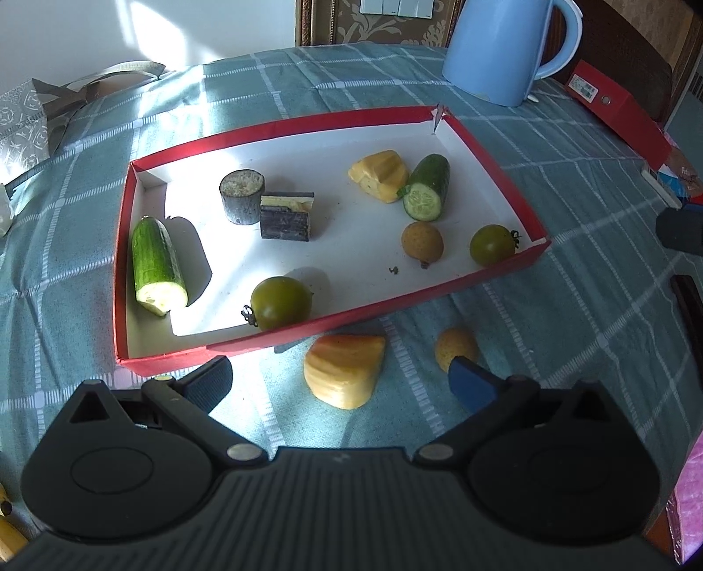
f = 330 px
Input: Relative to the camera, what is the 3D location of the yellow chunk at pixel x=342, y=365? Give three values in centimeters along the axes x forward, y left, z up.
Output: [16.9, -0.1, -4.6]
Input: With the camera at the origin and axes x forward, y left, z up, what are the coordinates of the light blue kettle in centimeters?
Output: [35.4, -23.1, 34.4]
